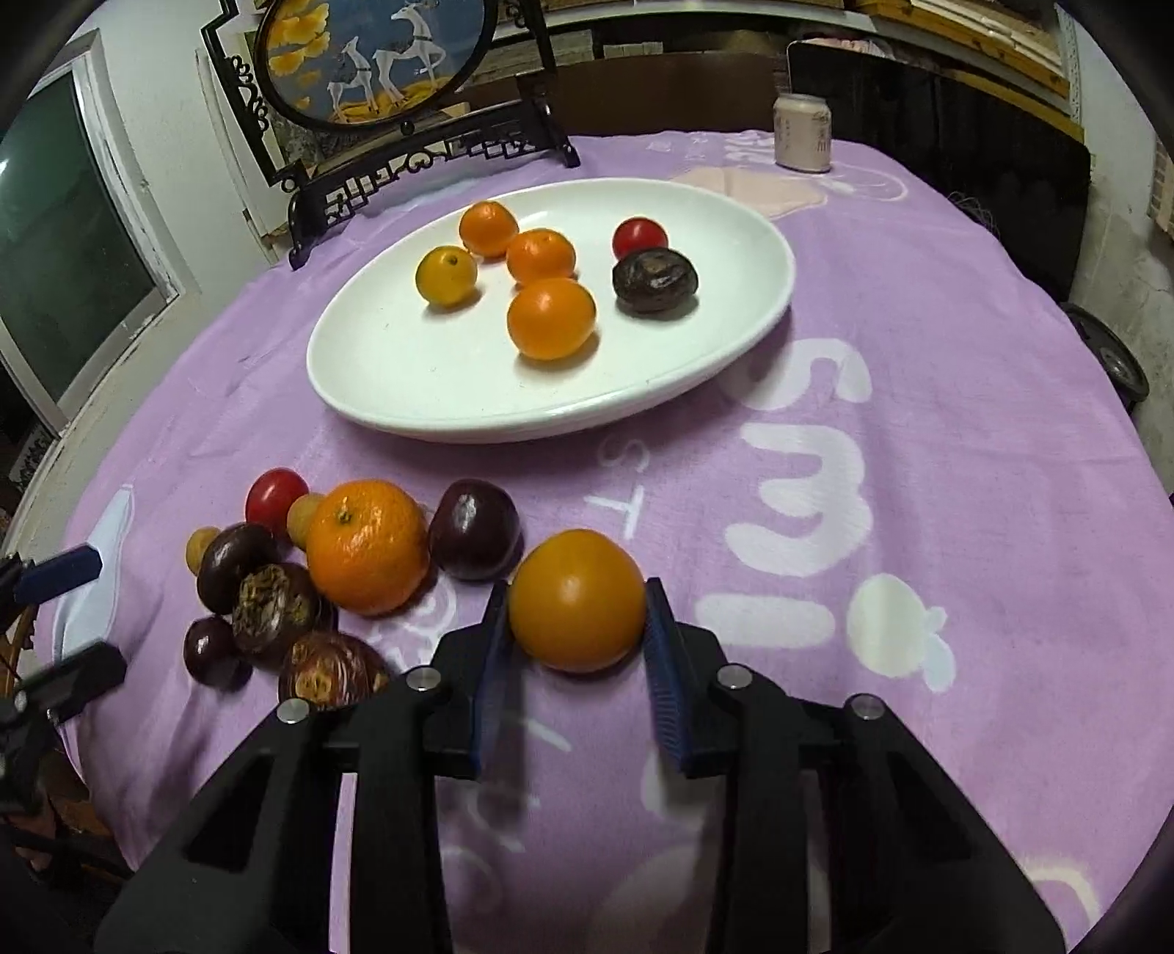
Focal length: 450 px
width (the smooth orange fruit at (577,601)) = 3.4 centimeters.
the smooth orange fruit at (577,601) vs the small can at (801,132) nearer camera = The smooth orange fruit.
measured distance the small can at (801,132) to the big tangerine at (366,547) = 51.5 centimeters.
